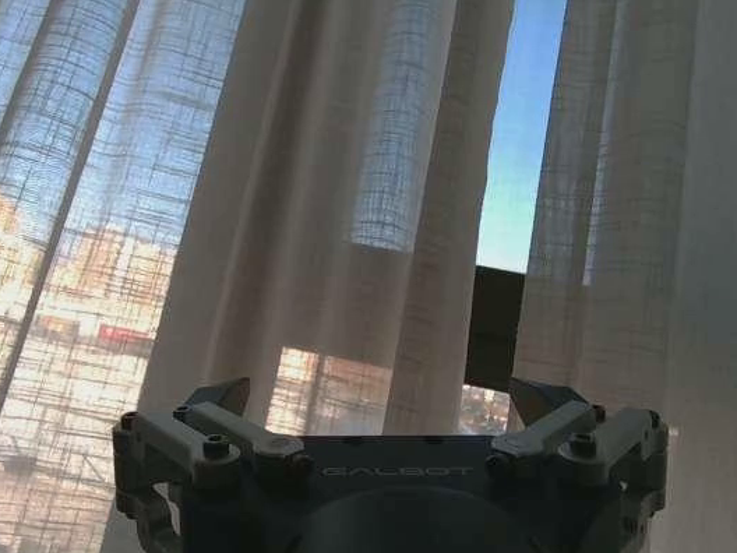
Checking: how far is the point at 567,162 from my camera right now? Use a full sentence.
In camera coordinates, the point at 567,162 has a depth of 101.9 inches.
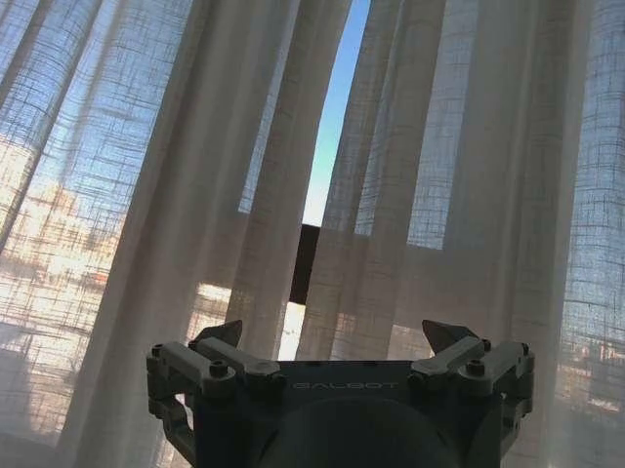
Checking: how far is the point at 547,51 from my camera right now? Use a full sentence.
In camera coordinates, the point at 547,51 has a depth of 103.6 inches.
